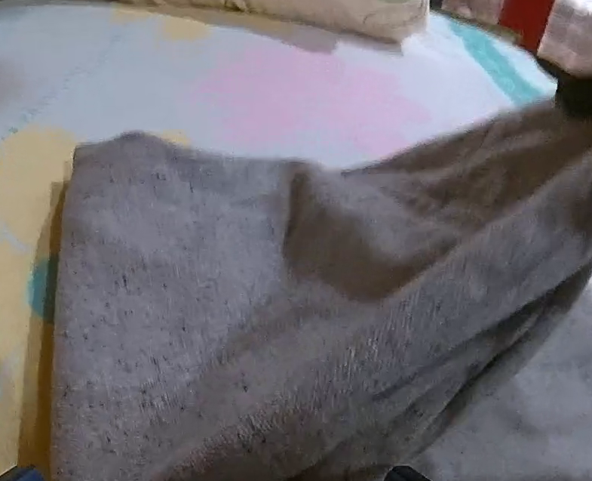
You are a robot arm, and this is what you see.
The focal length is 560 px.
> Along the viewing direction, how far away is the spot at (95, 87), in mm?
455
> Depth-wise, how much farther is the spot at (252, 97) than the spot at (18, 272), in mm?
257
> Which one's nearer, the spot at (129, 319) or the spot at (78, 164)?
spot at (129, 319)
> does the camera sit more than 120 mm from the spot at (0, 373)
Yes
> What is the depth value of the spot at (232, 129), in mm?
433
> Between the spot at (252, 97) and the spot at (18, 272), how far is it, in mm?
309
